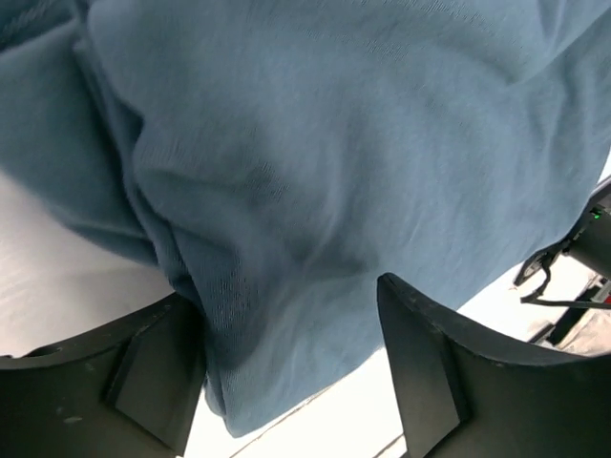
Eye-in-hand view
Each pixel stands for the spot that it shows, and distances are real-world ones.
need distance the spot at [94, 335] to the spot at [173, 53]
Approximately 6.2cm
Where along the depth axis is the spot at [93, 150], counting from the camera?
Approximately 8.2cm
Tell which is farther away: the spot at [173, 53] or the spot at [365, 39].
The spot at [365, 39]
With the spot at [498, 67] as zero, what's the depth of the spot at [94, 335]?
Approximately -4.0cm
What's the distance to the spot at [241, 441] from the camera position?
Approximately 26.4cm
